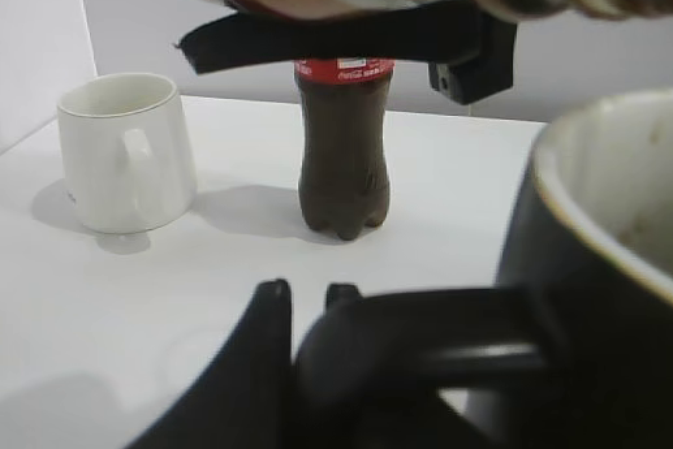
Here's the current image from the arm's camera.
What's the minimum gripper opening that fits around the white mug near column 125, row 154, in centimeters? Return JSON.
=> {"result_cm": 8.7}
between the white mug near column 125, row 154 and the black cup near column 617, row 297 which is further from camera
Return JSON.
=> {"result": "white mug"}
Need depth of the cola bottle near column 343, row 145 from the camera. I need it in centimeters. Return JSON.
=> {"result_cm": 40.5}
